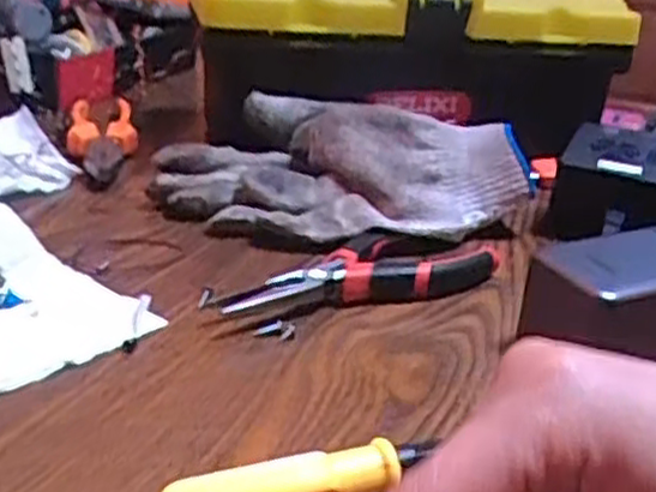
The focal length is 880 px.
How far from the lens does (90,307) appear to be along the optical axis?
0.415 meters

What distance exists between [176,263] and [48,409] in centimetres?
13.2

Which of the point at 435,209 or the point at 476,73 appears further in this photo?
the point at 476,73

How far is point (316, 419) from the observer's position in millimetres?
359

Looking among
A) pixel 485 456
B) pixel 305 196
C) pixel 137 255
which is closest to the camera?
pixel 485 456

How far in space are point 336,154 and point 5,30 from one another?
0.998 feet

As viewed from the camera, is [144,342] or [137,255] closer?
[144,342]

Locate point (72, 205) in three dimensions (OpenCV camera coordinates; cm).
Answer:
(-15.1, -2.4, 52.8)

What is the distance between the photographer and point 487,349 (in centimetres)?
41.6

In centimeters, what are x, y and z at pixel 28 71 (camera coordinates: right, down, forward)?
(-21.6, -12.6, 64.3)

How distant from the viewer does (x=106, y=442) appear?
33.6 centimetres

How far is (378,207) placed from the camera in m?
0.505

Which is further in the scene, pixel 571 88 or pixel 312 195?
pixel 571 88

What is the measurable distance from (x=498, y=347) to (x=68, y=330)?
19.9 centimetres

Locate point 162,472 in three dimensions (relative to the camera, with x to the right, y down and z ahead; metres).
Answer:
(-0.060, 0.082, 0.323)

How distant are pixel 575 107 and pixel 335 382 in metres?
0.434

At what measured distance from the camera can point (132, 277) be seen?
17.35 inches

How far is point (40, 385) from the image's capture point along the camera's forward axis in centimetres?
36.3

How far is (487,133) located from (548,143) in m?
0.295

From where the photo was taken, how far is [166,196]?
51.6 cm

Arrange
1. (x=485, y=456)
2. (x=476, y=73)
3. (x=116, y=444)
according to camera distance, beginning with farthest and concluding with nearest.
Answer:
(x=476, y=73) → (x=116, y=444) → (x=485, y=456)

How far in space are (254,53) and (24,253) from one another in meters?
0.176

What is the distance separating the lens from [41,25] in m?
0.661
